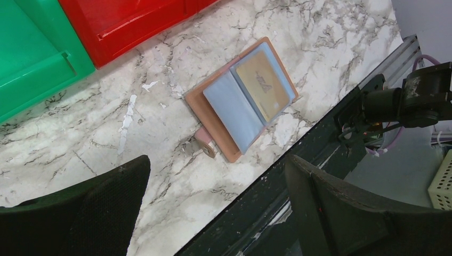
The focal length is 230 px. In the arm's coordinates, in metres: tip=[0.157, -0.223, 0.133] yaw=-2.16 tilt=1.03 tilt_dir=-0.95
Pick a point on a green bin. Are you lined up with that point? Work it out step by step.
Green bin: pixel (46, 62)
Spot straight below the gripper: (162, 153)
Offset right in the image ≈ -0.101 m
Offset up in the image ≈ 0.070 m
Image right, in the arm's axes = (cos(yaw), sin(yaw)) = (cos(-2.16), sin(-2.16)) = (-0.556, -0.831)
Image up, in the arm's axes = (-sin(yaw), cos(yaw)) = (0.831, -0.556)
Move = offset right × image right + offset up × image up = -0.101 × (-0.556, -0.831) + 0.070 × (0.831, -0.556) = (0.114, 0.045) m
Goal = tip + move = (0.157, -0.223) + (0.114, 0.045) = (0.271, -0.178) m
Length of the move = √(0.114² + 0.045²) = 0.123 m
Lined up (within 0.02 m)? 0.123 ≥ 0.02, so no
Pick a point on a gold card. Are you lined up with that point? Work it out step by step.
Gold card: pixel (255, 70)
Spot straight below the gripper: (162, 153)
Offset right in the image ≈ 0.118 m
Offset up in the image ≈ 0.109 m
Image right, in the arm's axes = (cos(yaw), sin(yaw)) = (cos(-2.16), sin(-2.16)) = (-0.556, -0.831)
Image up, in the arm's axes = (-sin(yaw), cos(yaw)) = (0.831, -0.556)
Move = offset right × image right + offset up × image up = 0.118 × (-0.556, -0.831) + 0.109 × (0.831, -0.556) = (0.025, -0.159) m
Goal = tip + move = (0.157, -0.223) + (0.025, -0.159) = (0.182, -0.382) m
Length of the move = √(0.025² + (-0.159)²) = 0.161 m
Lined up (within 0.02 m)? 0.161 ≥ 0.02, so no
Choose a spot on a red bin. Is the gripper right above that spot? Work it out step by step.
Red bin: pixel (124, 24)
Spot straight below the gripper: (162, 153)
Offset right in the image ≈ -0.048 m
Offset up in the image ≈ 0.112 m
Image right, in the arm's axes = (cos(yaw), sin(yaw)) = (cos(-2.16), sin(-2.16)) = (-0.556, -0.831)
Image up, in the arm's axes = (-sin(yaw), cos(yaw)) = (0.831, -0.556)
Move = offset right × image right + offset up × image up = -0.048 × (-0.556, -0.831) + 0.112 × (0.831, -0.556) = (0.120, -0.022) m
Goal = tip + move = (0.157, -0.223) + (0.120, -0.022) = (0.277, -0.245) m
Length of the move = √(0.120² + (-0.022)²) = 0.122 m
Lined up (within 0.02 m)? 0.122 ≥ 0.02, so no
